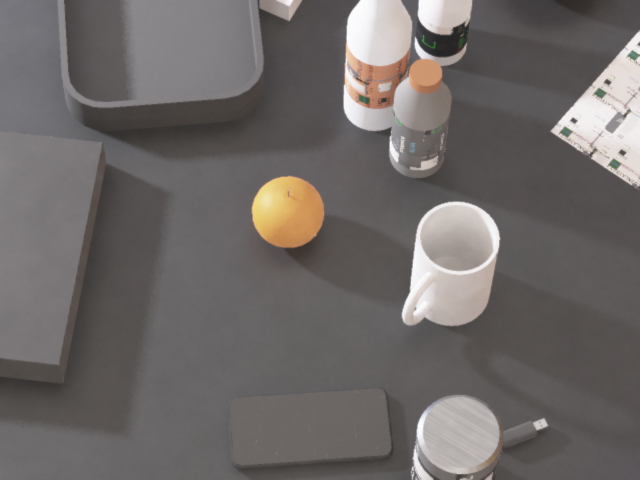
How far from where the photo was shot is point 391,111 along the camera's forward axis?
2092 millimetres

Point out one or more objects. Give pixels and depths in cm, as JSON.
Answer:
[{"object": "bottle", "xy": [420, 121], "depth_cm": 200.1}, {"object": "can", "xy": [458, 441], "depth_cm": 183.7}]

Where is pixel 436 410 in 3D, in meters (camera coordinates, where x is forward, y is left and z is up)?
(1.851, -0.100, -0.146)

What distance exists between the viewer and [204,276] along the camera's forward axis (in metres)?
2.034

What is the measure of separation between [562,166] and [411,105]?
19.2 cm

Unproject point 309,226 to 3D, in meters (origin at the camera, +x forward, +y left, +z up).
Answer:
(2.010, 0.010, 0.013)

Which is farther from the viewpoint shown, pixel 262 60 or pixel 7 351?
pixel 262 60

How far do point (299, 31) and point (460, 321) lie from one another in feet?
1.188

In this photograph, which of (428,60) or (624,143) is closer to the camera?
(428,60)

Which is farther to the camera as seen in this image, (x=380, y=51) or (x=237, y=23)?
(x=237, y=23)

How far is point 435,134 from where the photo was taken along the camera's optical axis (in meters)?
2.026

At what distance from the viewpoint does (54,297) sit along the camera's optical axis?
197.6cm

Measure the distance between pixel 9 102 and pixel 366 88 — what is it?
1.172ft

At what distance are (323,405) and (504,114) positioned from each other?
36.6 cm

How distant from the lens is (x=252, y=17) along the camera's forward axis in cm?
212.7

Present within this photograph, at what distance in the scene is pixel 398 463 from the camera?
6.383 feet

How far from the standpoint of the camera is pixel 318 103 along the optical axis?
2.130 metres

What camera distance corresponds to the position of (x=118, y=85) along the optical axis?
2.132 m
